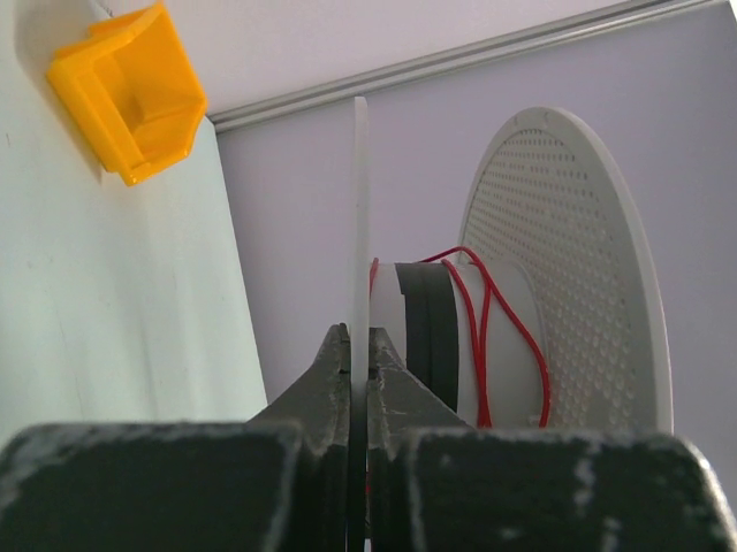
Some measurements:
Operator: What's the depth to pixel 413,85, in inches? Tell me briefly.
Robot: The depth of pixel 413,85 is 35.0 in.
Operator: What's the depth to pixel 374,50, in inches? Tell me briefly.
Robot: The depth of pixel 374,50 is 31.8 in.
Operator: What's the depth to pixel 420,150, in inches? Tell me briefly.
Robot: The depth of pixel 420,150 is 34.4 in.
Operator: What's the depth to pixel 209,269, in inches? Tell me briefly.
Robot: The depth of pixel 209,269 is 26.9 in.
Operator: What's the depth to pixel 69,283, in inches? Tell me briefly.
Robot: The depth of pixel 69,283 is 15.3 in.
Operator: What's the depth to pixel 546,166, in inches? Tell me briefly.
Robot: The depth of pixel 546,166 is 6.4 in.
